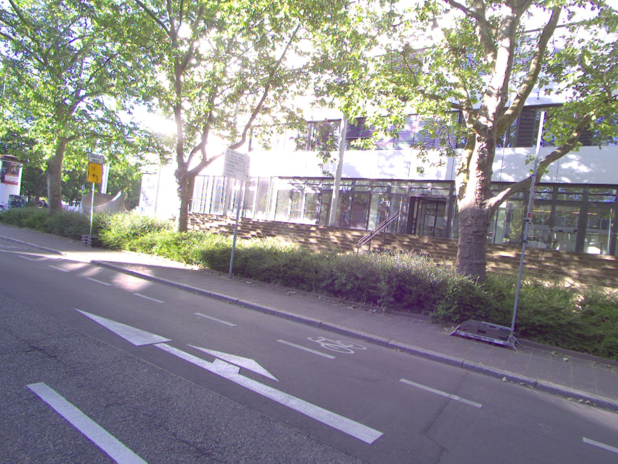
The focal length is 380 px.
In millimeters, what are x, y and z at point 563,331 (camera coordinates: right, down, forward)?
(4653, 1744, 6645)

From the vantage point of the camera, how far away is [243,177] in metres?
11.2

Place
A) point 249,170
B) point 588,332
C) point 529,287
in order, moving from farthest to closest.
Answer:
point 249,170, point 529,287, point 588,332

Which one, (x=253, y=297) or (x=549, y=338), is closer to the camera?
(x=549, y=338)

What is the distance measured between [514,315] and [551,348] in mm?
809

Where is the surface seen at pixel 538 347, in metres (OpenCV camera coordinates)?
(4.23, 2.04, 6.71)

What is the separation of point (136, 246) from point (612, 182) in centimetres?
2007

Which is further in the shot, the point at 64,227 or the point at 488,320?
the point at 64,227

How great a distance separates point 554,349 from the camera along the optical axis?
657cm

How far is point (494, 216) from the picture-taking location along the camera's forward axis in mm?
8389

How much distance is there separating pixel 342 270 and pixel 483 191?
3701 mm

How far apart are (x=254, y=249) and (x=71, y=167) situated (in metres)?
19.2

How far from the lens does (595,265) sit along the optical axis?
12.7 meters

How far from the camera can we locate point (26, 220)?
19.9 metres

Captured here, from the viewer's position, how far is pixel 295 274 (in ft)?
33.6

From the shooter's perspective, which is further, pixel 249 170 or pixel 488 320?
pixel 249 170

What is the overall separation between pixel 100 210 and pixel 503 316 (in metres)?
17.5

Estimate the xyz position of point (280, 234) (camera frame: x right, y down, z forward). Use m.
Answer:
(-1.45, 0.16, 20.18)

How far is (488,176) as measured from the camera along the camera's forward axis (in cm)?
820

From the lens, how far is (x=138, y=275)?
34.9ft

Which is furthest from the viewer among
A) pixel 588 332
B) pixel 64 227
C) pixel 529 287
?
pixel 64 227

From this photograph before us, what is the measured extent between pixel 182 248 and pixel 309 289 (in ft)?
17.3

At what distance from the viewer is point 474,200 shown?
8196 millimetres
